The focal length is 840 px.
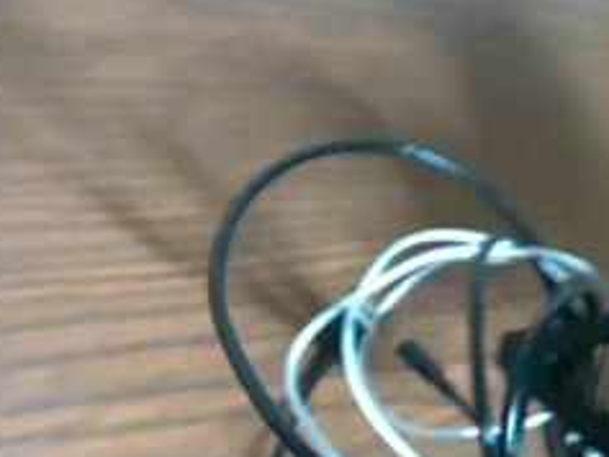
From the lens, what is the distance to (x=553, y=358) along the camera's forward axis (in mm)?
298

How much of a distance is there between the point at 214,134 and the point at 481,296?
0.501 feet

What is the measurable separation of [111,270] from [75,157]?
42 millimetres

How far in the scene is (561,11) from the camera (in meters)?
0.500

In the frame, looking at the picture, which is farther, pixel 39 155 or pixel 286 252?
pixel 286 252

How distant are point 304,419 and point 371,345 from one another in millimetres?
50

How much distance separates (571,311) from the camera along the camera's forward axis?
0.993 feet

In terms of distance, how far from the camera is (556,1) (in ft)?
1.643

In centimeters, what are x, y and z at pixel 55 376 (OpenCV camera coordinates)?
(-8.2, 5.0, 30.1)

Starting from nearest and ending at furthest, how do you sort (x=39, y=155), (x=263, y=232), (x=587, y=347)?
(x=587, y=347)
(x=39, y=155)
(x=263, y=232)

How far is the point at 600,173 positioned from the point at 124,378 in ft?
1.036

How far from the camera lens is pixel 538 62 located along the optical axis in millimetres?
480

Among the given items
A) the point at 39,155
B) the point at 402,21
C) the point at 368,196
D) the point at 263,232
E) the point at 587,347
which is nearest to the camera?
the point at 587,347

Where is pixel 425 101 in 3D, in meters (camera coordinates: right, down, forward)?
(0.062, -0.064, 0.422)

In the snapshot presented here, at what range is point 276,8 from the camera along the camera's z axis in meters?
0.381

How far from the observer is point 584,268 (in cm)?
46.7

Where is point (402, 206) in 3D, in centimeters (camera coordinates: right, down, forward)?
(4.7, -1.0, 40.0)

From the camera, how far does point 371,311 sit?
0.375 m

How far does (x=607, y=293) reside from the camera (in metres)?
0.476

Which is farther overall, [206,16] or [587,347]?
[206,16]

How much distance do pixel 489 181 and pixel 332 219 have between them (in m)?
0.105

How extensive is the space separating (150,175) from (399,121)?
13.1cm

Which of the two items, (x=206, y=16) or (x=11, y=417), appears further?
(x=206, y=16)
